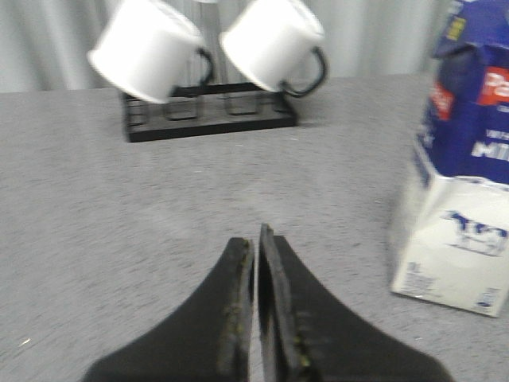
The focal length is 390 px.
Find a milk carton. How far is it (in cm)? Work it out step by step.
Pixel: (449, 228)
Endpoints: (449, 18), (449, 305)
Apparent size = 305 − 18 = 287 px
Real size ≈ 20.0 cm
Depth = focal length × real size ÷ apparent size = 390 × 20.0 ÷ 287 = 27.2 cm
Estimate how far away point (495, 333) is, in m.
0.280
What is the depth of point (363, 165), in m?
0.458
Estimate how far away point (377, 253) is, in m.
0.342
